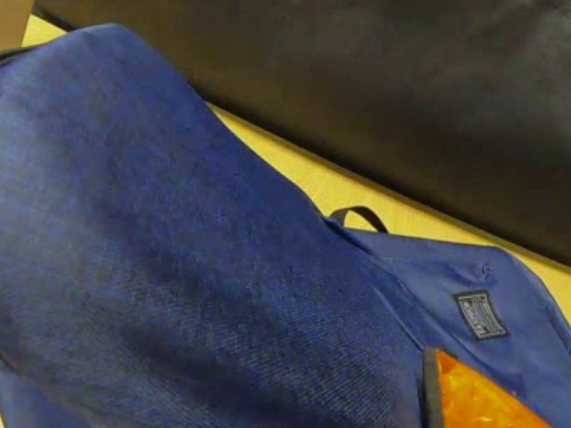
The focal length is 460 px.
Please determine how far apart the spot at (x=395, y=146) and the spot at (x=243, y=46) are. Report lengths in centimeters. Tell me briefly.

A string stretched from the spot at (x=395, y=146) to the spot at (x=243, y=46) would measure 24.6 cm.

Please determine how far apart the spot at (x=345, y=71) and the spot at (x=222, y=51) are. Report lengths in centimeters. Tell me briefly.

A string stretched from the spot at (x=345, y=71) to the spot at (x=222, y=51) would measure 17.0 cm.

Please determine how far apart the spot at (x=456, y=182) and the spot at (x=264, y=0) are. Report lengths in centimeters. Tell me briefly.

A string stretched from the spot at (x=456, y=182) to the spot at (x=264, y=0) would measure 36.2 cm.

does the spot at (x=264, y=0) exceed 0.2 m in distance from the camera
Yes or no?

Yes

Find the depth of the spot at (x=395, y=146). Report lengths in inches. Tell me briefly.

Along the camera's viewing axis, the spot at (x=395, y=146) is 21.3 in out.

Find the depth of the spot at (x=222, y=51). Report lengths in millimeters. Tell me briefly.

In this image, the depth of the spot at (x=222, y=51) is roughly 547 mm.

